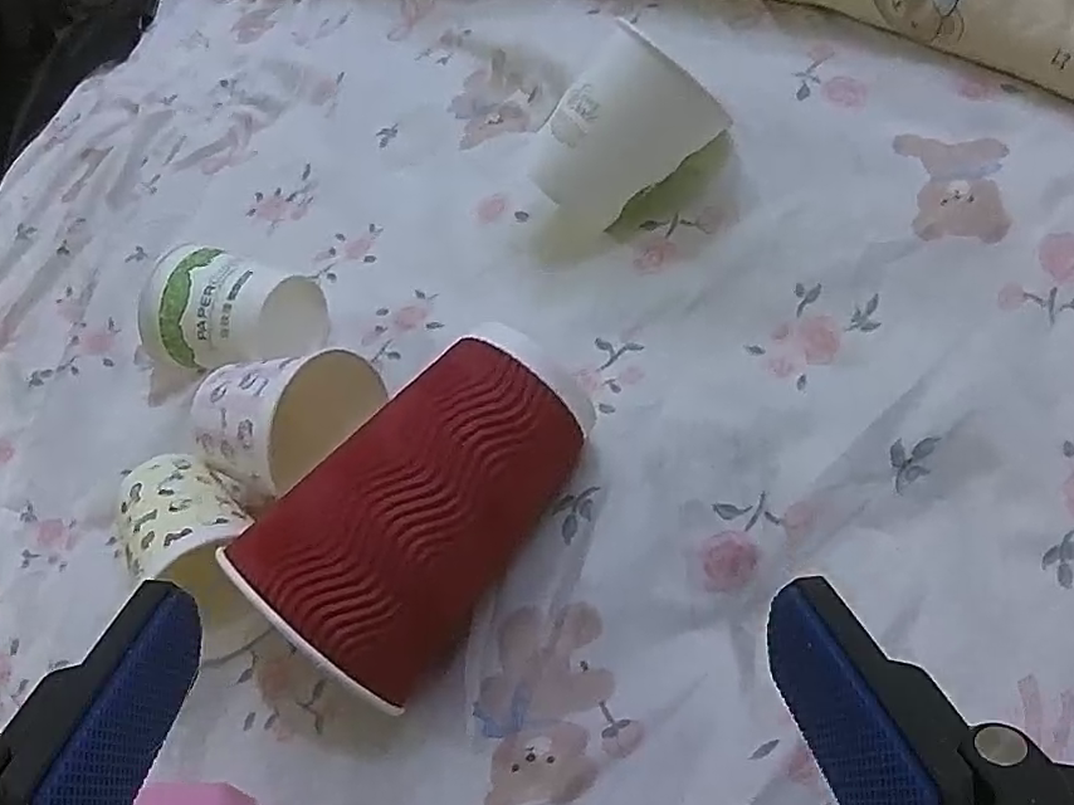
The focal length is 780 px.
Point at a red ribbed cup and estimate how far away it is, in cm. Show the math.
Pixel: (371, 564)
Opposite edges: (299, 644), (554, 374)
Size in pixels = sqrt((554 - 299)^2 + (644 - 374)^2) = 371 px
Real size ≈ 12.3 cm
Distance from the camera = focal length * real size / size in pixels = 780 * 12.3 / 371 = 25.9 cm
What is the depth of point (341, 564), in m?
0.23
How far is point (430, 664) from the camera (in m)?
0.25
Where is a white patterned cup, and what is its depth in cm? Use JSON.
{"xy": [265, 421], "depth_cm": 29.0}
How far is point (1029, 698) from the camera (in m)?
0.17
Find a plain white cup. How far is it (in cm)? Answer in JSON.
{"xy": [636, 110], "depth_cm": 30.8}
